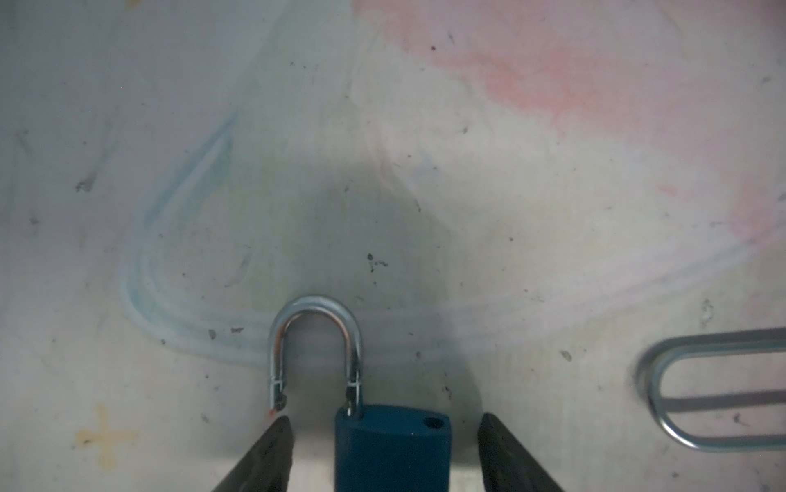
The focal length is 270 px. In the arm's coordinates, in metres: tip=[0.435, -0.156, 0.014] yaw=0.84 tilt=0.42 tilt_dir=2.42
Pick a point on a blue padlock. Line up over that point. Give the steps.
Blue padlock: at (391, 446)
Where the gripper would land: (380, 429)
Error right in the picture ≈ 0.004 m
Error up in the picture ≈ 0.000 m
Picture right, in the arm's axes = (cos(yaw), sin(yaw)) = (cos(0.84), sin(0.84)) = (0.667, 0.745)
Picture up, in the arm's axes = (-sin(yaw), cos(yaw)) = (-0.745, 0.667)
Move = error right × picture right + error up × picture up = 0.004 × (0.667, 0.745) + 0.000 × (-0.745, 0.667) = (0.003, 0.003) m
New position = tip + move = (0.435, -0.156) + (0.003, 0.003) = (0.438, -0.153) m
Length of the move = √(0.003² + 0.003²) = 0.004 m
Lined up already (within 0.02 m)? 0.004 < 0.02, so yes
